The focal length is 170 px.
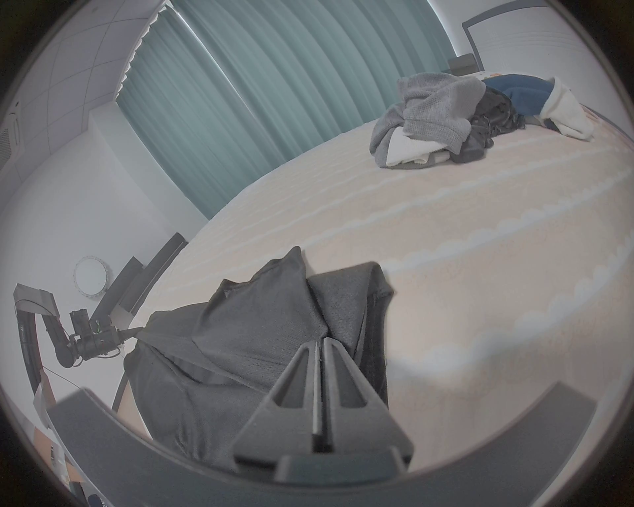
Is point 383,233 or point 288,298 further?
point 383,233

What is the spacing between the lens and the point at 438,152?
0.620ft

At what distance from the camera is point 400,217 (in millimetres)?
168

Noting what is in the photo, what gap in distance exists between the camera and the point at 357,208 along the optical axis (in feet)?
0.728

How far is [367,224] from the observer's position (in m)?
0.189

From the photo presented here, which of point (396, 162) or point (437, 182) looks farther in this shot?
point (396, 162)

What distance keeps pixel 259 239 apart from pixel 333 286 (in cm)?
23.4

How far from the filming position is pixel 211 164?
1656 mm

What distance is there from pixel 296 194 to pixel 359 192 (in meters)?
0.206

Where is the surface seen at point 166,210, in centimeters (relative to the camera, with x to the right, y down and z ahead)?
(-202.8, -58.8, 179.9)

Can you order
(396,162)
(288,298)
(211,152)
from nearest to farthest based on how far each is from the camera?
1. (288,298)
2. (396,162)
3. (211,152)

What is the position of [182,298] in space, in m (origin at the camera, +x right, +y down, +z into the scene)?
(-0.327, 0.108, 0.343)

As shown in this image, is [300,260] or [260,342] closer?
[260,342]

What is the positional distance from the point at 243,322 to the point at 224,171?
2.098 meters

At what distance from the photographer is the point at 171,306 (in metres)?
0.357

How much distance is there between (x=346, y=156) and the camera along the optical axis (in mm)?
453

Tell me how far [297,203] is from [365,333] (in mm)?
314

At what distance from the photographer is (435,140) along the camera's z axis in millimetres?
167

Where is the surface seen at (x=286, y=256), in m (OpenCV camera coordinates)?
(-0.035, 0.004, 0.196)

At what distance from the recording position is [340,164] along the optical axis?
0.410m

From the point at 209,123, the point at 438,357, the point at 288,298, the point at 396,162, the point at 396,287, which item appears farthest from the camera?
the point at 209,123

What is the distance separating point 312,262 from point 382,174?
19.6 centimetres

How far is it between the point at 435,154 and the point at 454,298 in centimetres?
21.5
